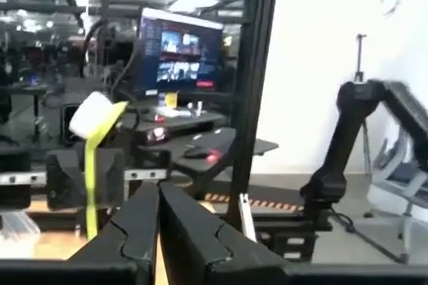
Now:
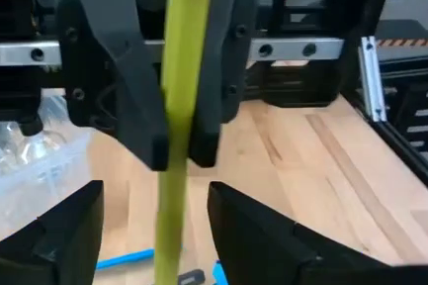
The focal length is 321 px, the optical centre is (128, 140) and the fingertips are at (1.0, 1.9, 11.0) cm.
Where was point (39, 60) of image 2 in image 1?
[33, 181]
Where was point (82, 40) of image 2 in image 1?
[57, 171]
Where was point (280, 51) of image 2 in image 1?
[140, 175]
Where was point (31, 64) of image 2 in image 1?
[29, 184]
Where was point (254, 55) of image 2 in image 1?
[128, 177]
